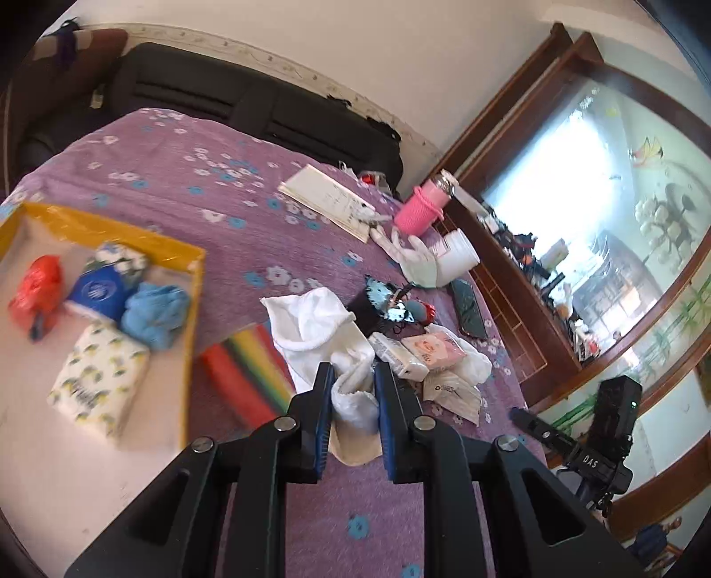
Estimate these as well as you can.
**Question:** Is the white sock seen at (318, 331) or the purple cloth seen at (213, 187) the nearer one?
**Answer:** white sock

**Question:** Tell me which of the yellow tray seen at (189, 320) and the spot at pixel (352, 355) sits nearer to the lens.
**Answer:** spot at pixel (352, 355)

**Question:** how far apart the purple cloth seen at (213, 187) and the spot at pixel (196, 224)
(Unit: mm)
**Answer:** 114

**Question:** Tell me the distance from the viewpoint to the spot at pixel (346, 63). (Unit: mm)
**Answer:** 1154

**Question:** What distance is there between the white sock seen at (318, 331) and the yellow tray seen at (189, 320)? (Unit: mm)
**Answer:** 109

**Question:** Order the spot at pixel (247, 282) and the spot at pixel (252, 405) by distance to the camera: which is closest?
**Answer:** spot at pixel (252, 405)

